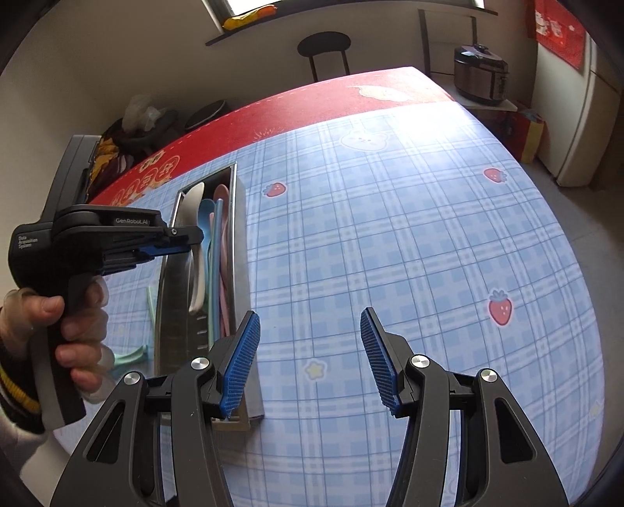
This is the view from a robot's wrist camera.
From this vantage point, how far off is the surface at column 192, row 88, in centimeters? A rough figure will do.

90

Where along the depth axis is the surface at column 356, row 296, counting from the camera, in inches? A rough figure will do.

8

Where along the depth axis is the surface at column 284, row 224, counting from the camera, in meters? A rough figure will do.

0.25

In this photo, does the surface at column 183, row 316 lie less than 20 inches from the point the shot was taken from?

Yep

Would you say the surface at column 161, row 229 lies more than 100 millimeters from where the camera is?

Yep

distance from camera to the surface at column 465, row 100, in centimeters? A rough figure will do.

73

